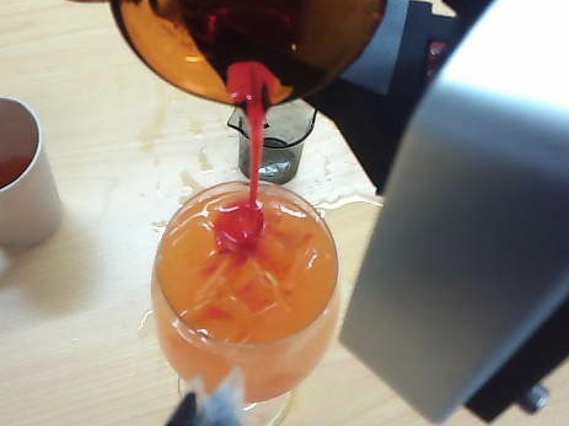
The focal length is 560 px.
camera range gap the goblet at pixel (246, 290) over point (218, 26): 2.3 inches
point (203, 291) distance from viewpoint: 7.6 inches
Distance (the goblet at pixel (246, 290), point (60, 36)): 16.0 inches
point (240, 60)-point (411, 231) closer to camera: point (411, 231)
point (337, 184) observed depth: 17.7 inches
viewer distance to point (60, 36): 19.6 inches
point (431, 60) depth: 6.3 inches
